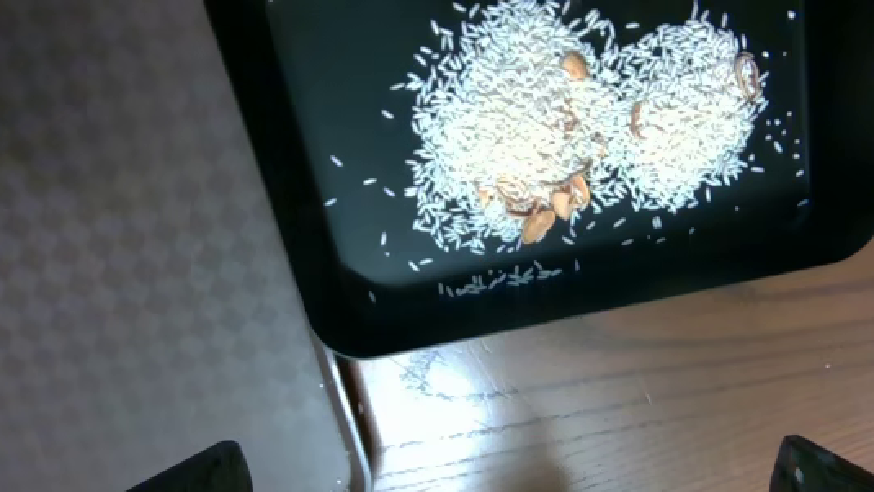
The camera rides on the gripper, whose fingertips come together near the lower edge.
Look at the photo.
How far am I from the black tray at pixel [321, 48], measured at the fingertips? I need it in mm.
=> The black tray at pixel [321, 48] is 229 millimeters away.
